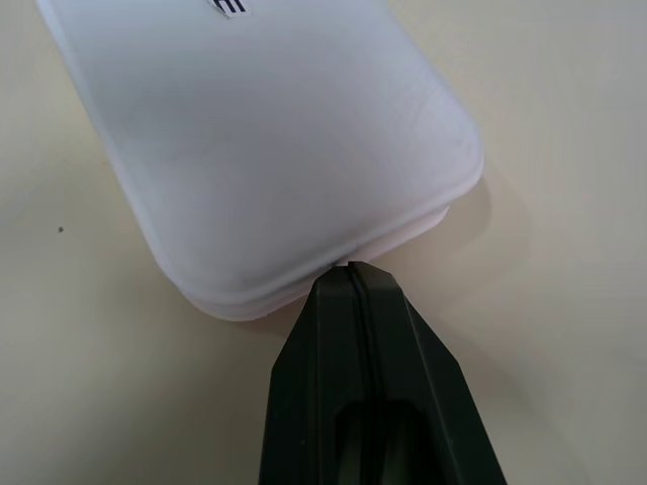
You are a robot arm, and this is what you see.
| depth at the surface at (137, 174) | 9 centimetres |
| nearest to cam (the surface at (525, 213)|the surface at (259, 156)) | the surface at (259, 156) |
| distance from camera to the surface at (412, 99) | 10 centimetres |
